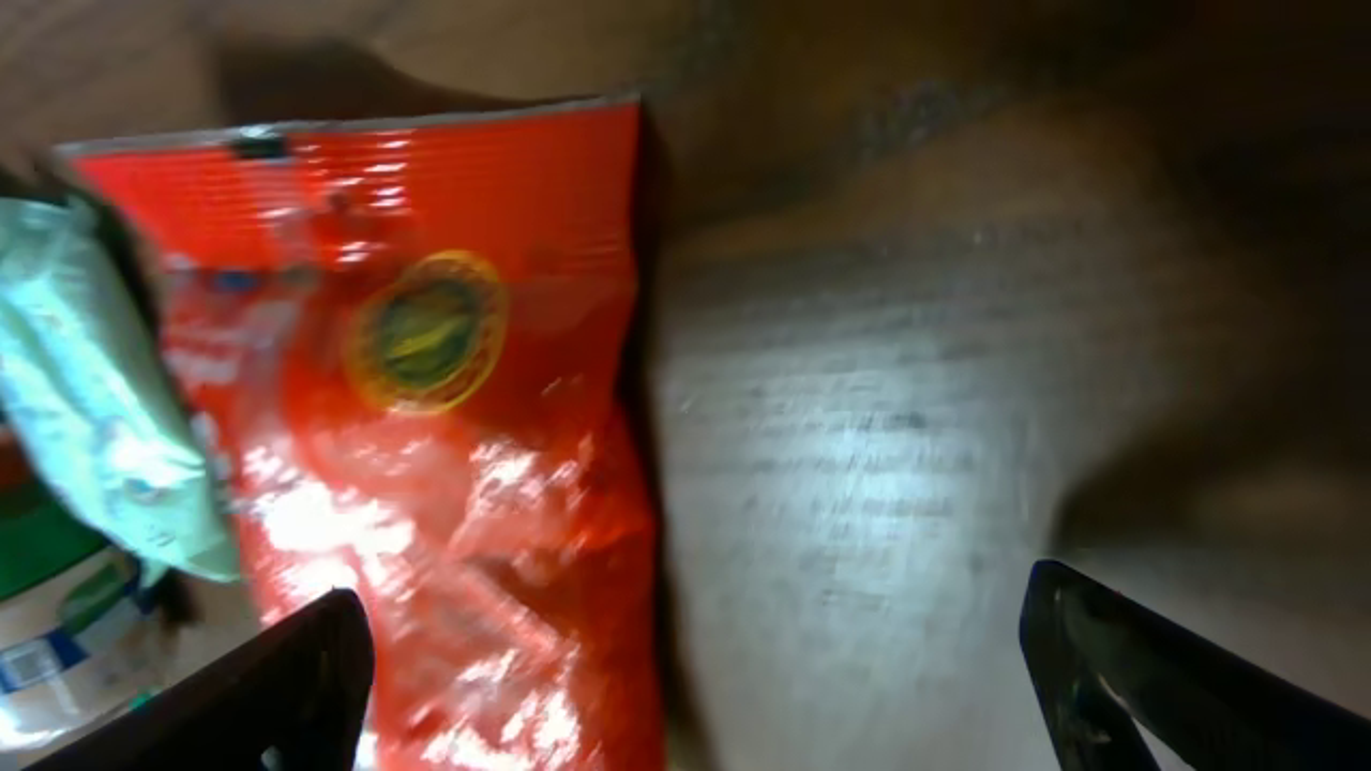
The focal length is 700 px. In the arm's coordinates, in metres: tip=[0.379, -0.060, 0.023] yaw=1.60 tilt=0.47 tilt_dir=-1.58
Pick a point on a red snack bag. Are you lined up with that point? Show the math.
Red snack bag: pixel (397, 313)
Where the gripper would land: (769, 509)
Error right in the picture ≈ -0.061 m
Error up in the picture ≈ 0.034 m
Picture right, in the arm's axes = (cos(yaw), sin(yaw)) = (cos(1.60), sin(1.60)) = (-0.029, 1.000)
Picture up, in the arm's axes = (-sin(yaw), cos(yaw)) = (-1.000, -0.029)
Move = error right × picture right + error up × picture up = -0.061 × (-0.029, 1.000) + 0.034 × (-1.000, -0.029) = (-0.032, -0.062) m
Target = tip + move = (0.379, -0.060) + (-0.032, -0.062) = (0.347, -0.122) m
Distance to move = √((-0.032)² + (-0.062)²) = 0.070 m
Lined up (within 0.02 m)? 0.070 ≥ 0.02, so no
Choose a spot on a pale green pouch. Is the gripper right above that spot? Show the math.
Pale green pouch: pixel (97, 418)
Where the gripper would land: (769, 509)
Error right in the picture ≈ -0.209 m
Error up in the picture ≈ -0.023 m (measured in the arm's xy plane; from this camera angle, the point appears above the landing spot)
Picture right, in the arm's axes = (cos(yaw), sin(yaw)) = (cos(1.60), sin(1.60)) = (-0.029, 1.000)
Picture up, in the arm's axes = (-sin(yaw), cos(yaw)) = (-1.000, -0.029)
Move = error right × picture right + error up × picture up = -0.209 × (-0.029, 1.000) + (-0.023) × (-1.000, -0.029) = (0.029, -0.208) m
Target = tip + move = (0.379, -0.060) + (0.029, -0.208) = (0.408, -0.268) m
Distance to move = √(0.029² + (-0.208)²) = 0.210 m
Lined up (within 0.02 m)? 0.210 ≥ 0.02, so no
